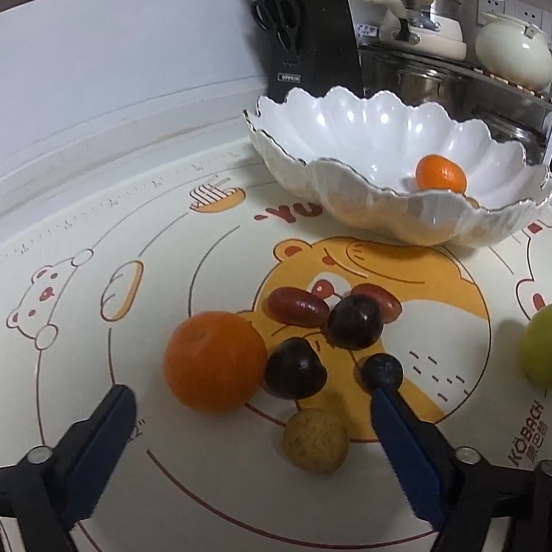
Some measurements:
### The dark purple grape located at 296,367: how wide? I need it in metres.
0.027 metres

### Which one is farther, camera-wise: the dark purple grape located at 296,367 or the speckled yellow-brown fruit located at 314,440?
the dark purple grape

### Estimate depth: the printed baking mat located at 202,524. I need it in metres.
0.110 metres

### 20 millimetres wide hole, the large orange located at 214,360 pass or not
no

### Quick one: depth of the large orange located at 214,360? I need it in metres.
0.126 metres

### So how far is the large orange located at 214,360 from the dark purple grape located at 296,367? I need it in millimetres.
36 millimetres

